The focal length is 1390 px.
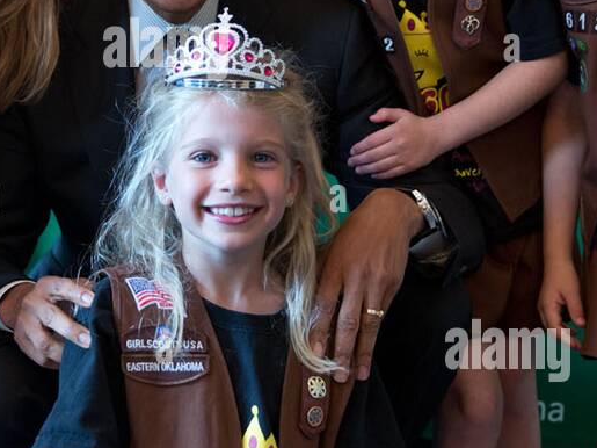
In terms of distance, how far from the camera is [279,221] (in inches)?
73.0

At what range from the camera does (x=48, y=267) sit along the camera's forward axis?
83.1 inches

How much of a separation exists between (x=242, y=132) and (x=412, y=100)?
0.43 metres

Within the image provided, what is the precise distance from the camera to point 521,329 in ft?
7.07

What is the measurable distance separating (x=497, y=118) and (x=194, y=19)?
472 mm

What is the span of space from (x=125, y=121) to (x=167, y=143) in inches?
8.8

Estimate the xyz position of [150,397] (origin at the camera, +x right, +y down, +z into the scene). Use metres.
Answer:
(-0.19, 0.22, 1.76)

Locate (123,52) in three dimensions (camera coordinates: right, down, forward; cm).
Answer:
(-26, -25, 206)

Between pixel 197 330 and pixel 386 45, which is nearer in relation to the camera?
pixel 197 330

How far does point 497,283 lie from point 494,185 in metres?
0.15

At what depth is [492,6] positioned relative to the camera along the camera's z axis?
210 cm

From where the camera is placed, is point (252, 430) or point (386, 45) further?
point (386, 45)

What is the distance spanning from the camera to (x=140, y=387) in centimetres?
176

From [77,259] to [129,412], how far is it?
0.39 meters

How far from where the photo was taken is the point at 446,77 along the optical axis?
2111 millimetres

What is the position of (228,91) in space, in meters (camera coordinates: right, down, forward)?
(-0.09, -0.17, 1.79)

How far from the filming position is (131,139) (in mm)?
1963

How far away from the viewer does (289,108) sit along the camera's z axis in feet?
5.96

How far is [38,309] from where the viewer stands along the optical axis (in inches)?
72.9

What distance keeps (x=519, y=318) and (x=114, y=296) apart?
0.70m

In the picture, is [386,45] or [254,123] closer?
[254,123]
